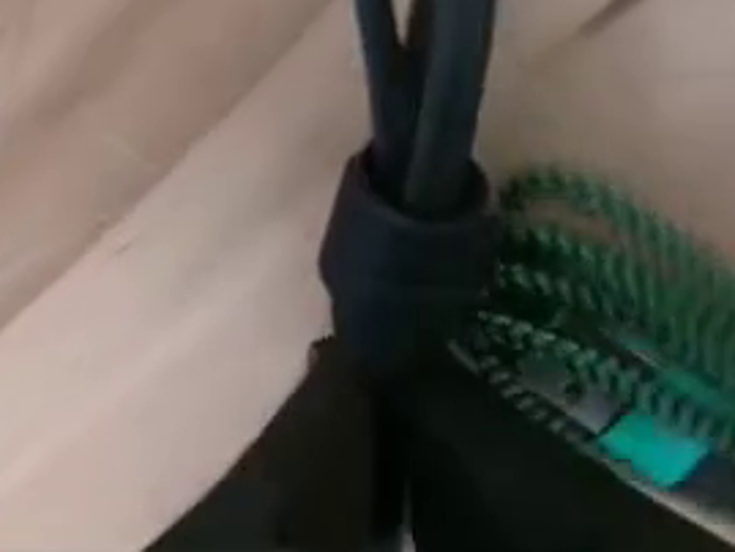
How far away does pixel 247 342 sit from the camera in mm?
116

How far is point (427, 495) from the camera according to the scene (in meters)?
0.091

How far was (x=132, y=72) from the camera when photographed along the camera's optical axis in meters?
0.103

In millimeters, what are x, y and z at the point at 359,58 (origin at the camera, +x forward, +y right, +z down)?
(100, -1, -25)

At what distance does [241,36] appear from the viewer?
100mm

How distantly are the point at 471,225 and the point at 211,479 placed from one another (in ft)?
0.189

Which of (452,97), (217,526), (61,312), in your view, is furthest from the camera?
(61,312)

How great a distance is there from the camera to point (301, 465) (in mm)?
73

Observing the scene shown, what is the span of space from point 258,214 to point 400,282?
0.079 feet

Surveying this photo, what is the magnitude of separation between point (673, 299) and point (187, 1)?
66 millimetres

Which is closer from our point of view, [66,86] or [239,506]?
[239,506]

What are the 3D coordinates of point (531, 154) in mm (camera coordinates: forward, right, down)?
(104, 19, -14)

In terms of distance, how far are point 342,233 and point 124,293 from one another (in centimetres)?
3.5

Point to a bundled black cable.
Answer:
(413, 42)

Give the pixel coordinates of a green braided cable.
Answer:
[673,394]

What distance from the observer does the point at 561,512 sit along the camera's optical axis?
6.7 cm

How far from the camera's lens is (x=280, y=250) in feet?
0.363

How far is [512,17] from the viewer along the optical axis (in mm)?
98

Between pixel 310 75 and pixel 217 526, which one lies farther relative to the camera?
pixel 310 75
